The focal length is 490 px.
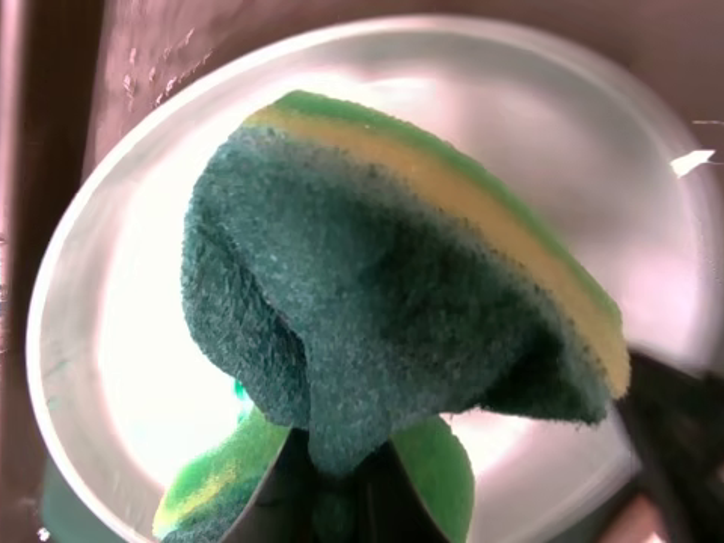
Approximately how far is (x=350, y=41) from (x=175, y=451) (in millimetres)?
137

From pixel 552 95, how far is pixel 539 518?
17.5 centimetres

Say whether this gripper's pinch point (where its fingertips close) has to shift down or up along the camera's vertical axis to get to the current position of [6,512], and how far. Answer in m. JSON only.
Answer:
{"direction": "down", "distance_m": 0.047}

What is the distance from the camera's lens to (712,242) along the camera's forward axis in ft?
0.542

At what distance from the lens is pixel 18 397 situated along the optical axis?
140 millimetres

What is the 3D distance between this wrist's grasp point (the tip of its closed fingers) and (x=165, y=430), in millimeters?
87

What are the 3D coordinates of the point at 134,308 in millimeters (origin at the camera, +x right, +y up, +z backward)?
(-65, -11, -137)

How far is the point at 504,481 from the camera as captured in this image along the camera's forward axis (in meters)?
0.199

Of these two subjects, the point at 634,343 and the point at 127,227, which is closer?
the point at 127,227

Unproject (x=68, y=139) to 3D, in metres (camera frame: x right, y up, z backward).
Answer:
(-0.071, 0.032, -0.114)

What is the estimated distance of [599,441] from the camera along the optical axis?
0.654 ft

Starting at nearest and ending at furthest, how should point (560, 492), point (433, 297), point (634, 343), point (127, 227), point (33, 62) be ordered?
point (433, 297), point (33, 62), point (127, 227), point (634, 343), point (560, 492)

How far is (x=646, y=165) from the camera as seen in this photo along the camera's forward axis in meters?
0.148

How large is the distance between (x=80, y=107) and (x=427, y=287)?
9.5cm

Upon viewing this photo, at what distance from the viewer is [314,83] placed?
0.118m

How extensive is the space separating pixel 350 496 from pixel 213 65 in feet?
0.321

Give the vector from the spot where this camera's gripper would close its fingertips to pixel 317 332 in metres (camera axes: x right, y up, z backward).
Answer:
(-0.002, 0.024, 0.019)

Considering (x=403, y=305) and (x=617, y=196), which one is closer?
(x=403, y=305)

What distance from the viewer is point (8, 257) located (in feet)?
0.406

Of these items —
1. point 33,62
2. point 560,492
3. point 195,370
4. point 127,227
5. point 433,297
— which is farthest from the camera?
point 560,492

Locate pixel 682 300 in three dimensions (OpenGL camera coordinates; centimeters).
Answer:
(11.2, -1.0, -17.5)

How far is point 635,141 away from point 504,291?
10.1cm

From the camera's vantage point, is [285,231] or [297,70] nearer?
[285,231]

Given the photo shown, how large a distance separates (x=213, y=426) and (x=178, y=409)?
0.042ft

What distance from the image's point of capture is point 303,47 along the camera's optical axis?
111mm

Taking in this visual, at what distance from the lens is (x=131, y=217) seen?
0.125 metres

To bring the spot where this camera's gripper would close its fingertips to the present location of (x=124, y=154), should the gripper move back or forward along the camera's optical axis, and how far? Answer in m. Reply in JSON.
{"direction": "forward", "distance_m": 0.020}
